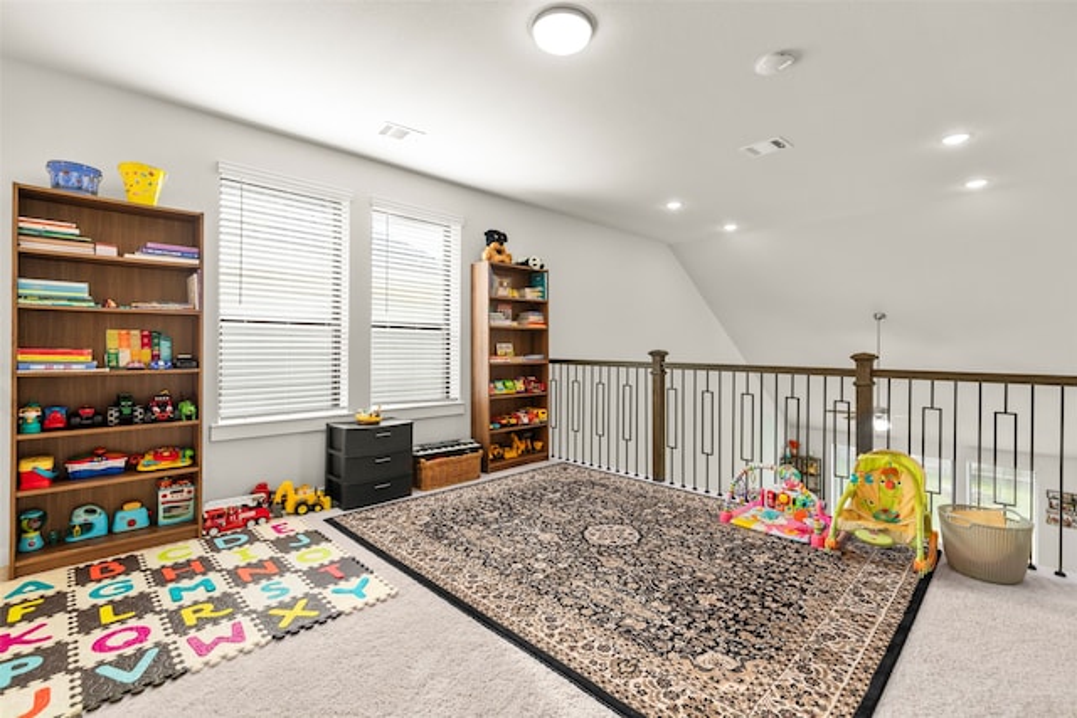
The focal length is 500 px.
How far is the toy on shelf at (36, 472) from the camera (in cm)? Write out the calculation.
Endpoints: (17, 472), (56, 472)
Real size ≈ 19.6 cm
Apparent size = 56 - 17 = 39 px
Distance from the camera = focal length * real size / apparent size = 500 * 19.6 / 39 = 251.3 cm
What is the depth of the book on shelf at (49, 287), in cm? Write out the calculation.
Endpoints: (17, 285), (90, 289)
Real size ≈ 37.3 cm
Apparent size = sqrt((90 - 17)^2 + (289 - 285)^2) = 73 px
Distance from the camera = focal length * real size / apparent size = 500 * 37.3 / 73 = 255.5 cm
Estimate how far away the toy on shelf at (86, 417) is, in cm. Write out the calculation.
Endpoints: (68, 418), (105, 416)
Real size ≈ 19.6 cm
Apparent size = sqrt((105 - 68)^2 + (418 - 416)^2) = 37 px
Distance from the camera = focal length * real size / apparent size = 500 * 19.6 / 37 = 264.9 cm
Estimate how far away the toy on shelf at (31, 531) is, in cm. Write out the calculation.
Endpoints: (32, 508), (30, 553)
Real size ≈ 23.1 cm
Apparent size = sqrt((32 - 30)^2 + (553 - 508)^2) = 45 px
Distance from the camera = focal length * real size / apparent size = 500 * 23.1 / 45 = 256.7 cm
